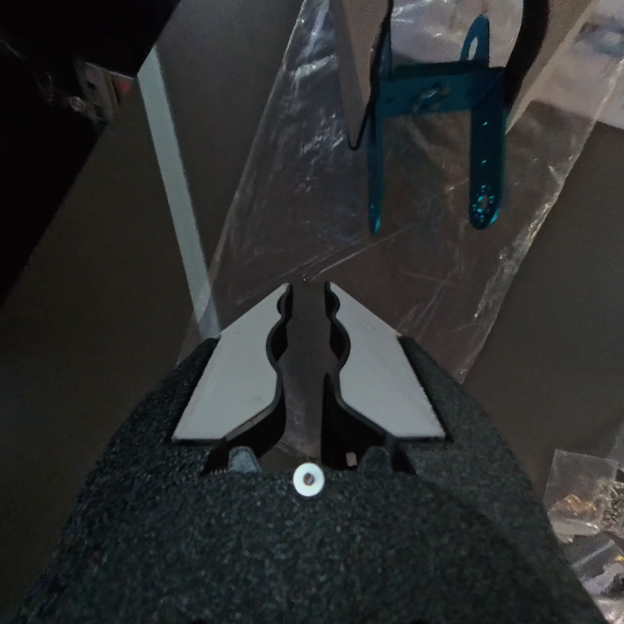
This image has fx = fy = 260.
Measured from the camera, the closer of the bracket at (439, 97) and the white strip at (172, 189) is the bracket.
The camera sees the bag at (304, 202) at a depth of 15.4 centimeters.
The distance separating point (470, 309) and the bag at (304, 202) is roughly 12.4 centimeters.
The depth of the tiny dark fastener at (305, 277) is 16.0 centimeters.
